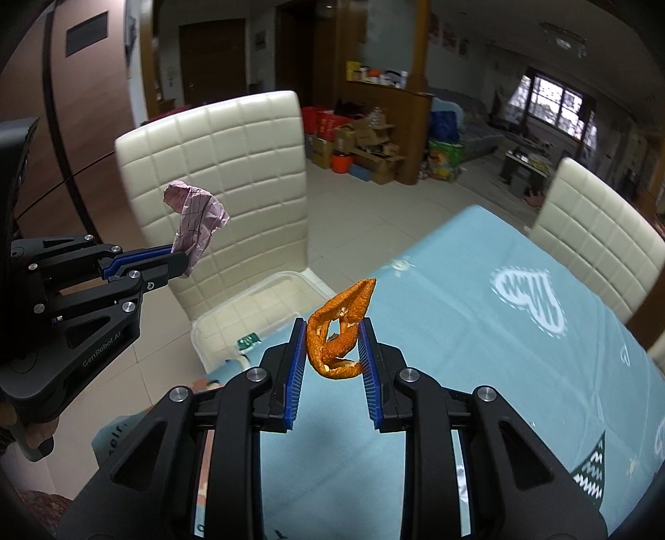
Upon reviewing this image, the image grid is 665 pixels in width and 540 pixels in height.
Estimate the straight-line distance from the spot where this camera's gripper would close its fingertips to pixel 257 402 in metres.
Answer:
0.066

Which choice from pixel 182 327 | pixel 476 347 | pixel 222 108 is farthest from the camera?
pixel 182 327

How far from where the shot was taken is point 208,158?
42.8 centimetres

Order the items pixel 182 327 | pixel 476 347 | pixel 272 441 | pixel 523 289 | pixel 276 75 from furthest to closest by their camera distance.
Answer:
pixel 276 75 > pixel 182 327 > pixel 523 289 > pixel 476 347 > pixel 272 441

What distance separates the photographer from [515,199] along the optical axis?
7.482 feet

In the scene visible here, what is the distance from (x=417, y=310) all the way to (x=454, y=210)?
1.965 m

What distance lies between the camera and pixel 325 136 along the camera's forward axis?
2.184 m

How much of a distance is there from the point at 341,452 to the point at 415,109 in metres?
2.220

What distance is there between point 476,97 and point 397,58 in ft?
11.490

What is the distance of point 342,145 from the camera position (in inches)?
84.09

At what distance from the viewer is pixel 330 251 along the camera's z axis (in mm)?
1532

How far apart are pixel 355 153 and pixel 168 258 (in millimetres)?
2290

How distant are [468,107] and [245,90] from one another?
3788 millimetres

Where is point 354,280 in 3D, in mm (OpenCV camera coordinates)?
(120, 74, 1374)

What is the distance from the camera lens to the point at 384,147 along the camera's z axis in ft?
6.630

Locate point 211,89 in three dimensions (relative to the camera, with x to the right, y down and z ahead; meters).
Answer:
(-1.782, -2.630, 2.820)

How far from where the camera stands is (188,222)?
0.146 meters

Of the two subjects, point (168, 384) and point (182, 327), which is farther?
point (182, 327)

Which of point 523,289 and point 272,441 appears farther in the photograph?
point 523,289

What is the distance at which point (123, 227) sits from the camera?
1049 millimetres

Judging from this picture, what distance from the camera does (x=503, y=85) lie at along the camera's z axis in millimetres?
3396

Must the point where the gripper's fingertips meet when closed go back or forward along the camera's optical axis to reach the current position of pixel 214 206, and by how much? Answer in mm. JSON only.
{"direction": "forward", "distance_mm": 24}

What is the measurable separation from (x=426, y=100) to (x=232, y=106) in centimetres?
188.2

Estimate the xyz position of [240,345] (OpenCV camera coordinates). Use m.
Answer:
(-0.195, 0.168, 0.506)

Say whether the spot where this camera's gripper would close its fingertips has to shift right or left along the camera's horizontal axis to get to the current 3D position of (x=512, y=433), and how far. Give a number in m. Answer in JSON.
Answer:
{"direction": "right", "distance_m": 0.049}

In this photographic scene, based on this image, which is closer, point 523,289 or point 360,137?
point 523,289

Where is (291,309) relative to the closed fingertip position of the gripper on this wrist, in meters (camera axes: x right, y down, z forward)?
(-0.109, 0.077, 0.541)
